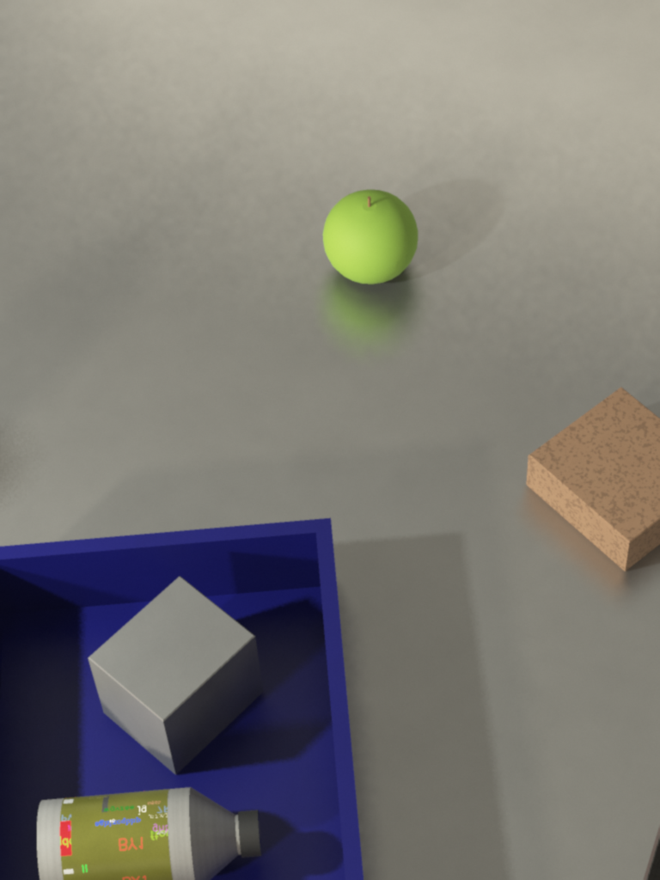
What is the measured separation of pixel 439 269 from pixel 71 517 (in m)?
0.38

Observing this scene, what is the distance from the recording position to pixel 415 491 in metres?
1.46

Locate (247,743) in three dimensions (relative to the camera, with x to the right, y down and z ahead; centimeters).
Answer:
(-5.8, 21.4, 132.8)

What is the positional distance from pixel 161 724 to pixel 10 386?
390 mm

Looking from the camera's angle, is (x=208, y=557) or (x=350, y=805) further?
(x=208, y=557)

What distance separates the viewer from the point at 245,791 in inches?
51.43

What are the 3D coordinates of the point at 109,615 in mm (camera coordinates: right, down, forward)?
(-163, 130, 1396)

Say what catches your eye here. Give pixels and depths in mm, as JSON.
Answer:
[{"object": "bottle", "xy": [142, 836], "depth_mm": 1218}]

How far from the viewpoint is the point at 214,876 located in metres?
1.27

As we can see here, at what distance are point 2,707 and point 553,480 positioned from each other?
43.8 cm

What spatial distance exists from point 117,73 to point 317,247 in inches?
11.59

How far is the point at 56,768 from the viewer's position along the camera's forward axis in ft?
4.34

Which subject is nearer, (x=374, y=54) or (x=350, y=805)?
(x=350, y=805)

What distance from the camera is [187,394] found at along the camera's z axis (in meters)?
1.52

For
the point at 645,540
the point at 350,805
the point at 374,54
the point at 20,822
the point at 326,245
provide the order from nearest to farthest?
the point at 350,805 → the point at 20,822 → the point at 645,540 → the point at 326,245 → the point at 374,54

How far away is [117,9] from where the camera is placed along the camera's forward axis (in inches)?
71.22

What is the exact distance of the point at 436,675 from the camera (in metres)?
1.36

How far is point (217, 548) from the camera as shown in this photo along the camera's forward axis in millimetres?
1353
